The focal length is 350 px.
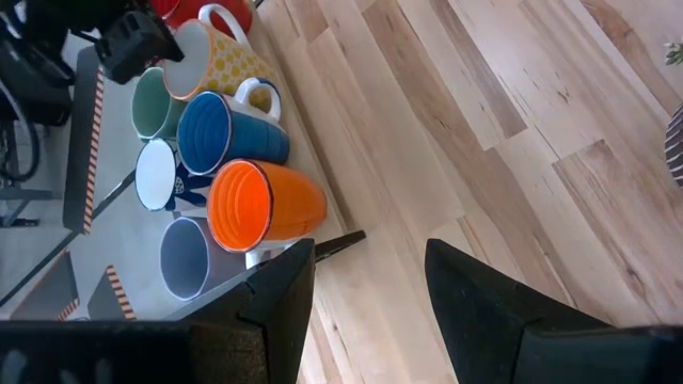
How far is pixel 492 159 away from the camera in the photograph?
0.34 meters

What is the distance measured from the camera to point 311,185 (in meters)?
0.37

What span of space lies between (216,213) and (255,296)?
0.29 m

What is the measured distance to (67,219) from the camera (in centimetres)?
236.7

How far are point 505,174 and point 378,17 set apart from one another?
240mm

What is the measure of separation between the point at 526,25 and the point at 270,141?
28.0cm

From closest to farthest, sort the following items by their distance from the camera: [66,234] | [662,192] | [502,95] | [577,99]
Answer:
[662,192], [577,99], [502,95], [66,234]

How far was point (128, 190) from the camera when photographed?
1.97m

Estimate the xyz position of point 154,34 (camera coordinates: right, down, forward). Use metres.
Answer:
(-0.153, -0.130, 0.276)

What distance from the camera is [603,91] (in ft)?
0.96

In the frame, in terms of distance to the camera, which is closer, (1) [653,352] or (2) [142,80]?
(1) [653,352]

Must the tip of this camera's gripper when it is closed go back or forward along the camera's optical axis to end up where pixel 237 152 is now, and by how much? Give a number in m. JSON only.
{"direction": "forward", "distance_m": 0.226}

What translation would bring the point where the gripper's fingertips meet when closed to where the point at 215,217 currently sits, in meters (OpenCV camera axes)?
(-0.135, 0.002, 0.225)

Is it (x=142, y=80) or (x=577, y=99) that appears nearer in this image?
(x=577, y=99)

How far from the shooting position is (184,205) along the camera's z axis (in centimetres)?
38.5

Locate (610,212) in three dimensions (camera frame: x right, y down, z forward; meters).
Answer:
(0.223, 0.015, 0.286)

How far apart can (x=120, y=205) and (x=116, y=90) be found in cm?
70.0

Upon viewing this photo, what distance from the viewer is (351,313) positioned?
413 mm

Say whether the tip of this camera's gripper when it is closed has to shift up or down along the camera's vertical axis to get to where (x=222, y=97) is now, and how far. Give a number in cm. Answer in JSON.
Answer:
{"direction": "up", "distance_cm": 11.4}

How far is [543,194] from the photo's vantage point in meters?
0.31

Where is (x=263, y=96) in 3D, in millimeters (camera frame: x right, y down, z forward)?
(-90, -110, 384)

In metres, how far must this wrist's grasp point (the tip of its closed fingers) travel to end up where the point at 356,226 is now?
0.31

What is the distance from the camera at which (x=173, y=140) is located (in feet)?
1.28

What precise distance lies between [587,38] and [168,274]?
476mm

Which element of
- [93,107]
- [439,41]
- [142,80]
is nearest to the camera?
[439,41]

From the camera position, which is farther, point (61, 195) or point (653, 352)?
point (61, 195)

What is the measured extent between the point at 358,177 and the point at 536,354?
364mm
